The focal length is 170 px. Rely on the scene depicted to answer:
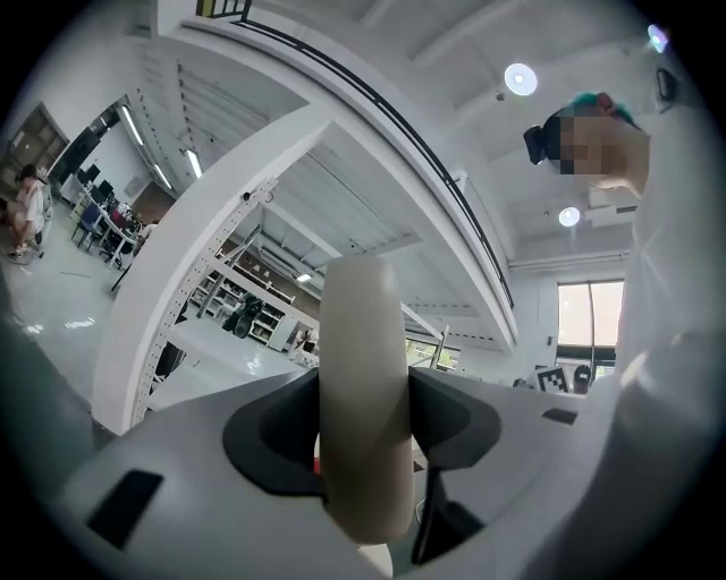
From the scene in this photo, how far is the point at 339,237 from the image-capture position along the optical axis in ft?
9.39

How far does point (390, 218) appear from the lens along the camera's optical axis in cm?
199.2

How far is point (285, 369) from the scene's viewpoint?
1170mm

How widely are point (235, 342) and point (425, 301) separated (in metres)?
3.50

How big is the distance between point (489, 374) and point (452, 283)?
2885mm

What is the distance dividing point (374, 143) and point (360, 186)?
640 millimetres

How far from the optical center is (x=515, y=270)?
389.5 cm

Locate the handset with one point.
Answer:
[364, 397]

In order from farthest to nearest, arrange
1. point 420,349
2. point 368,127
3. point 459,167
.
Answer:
point 420,349, point 459,167, point 368,127

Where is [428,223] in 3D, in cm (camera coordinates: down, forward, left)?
(-58.4, 146.5, -61.6)

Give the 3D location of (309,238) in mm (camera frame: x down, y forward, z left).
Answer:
(-283, 952, 302)

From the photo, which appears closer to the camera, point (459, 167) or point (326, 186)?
point (326, 186)

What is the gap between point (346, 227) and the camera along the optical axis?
8.284 ft

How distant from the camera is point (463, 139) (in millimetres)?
2203

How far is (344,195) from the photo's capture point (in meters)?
1.96

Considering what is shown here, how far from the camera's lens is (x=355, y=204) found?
2.03m

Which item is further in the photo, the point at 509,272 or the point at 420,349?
the point at 420,349

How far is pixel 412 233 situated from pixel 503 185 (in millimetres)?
2589
